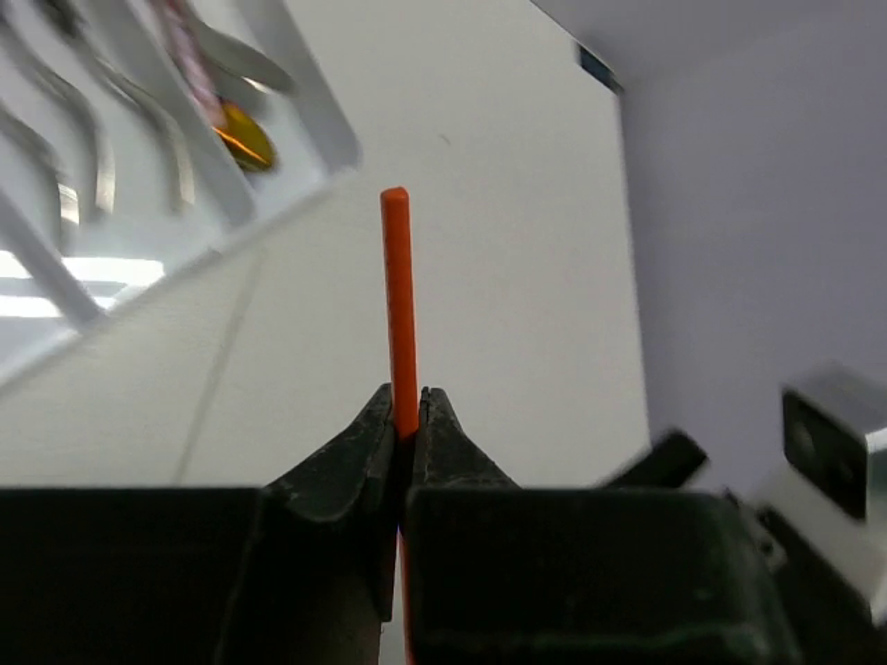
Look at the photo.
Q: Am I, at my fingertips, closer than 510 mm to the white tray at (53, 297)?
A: yes
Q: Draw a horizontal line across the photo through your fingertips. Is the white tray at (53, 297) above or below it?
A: above
